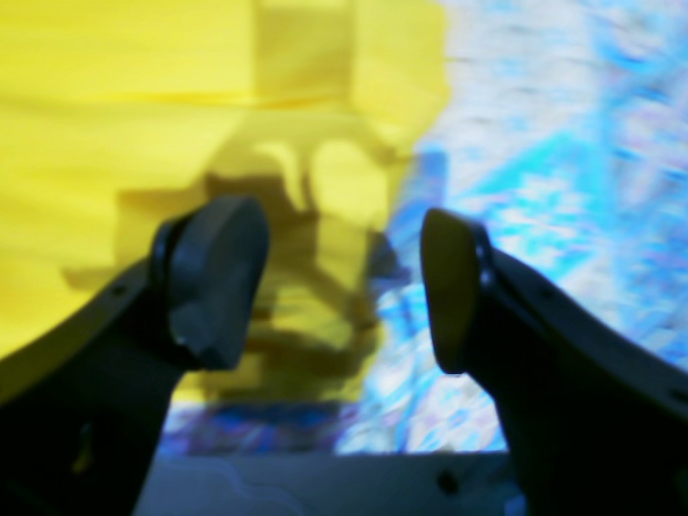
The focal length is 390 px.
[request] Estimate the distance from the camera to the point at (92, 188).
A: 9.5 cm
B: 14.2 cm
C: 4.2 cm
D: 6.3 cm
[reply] B
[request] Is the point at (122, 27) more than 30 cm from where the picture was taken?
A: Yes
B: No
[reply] B
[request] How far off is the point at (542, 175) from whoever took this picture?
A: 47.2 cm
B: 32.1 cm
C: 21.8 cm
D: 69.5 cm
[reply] C
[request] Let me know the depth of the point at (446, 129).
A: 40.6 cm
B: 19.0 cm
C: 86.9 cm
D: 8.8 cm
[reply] B
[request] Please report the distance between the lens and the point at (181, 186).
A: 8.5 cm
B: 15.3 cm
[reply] B
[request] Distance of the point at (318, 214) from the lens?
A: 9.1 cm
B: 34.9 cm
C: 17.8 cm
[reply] C
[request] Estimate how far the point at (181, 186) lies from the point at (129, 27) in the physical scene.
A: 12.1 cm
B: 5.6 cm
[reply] B
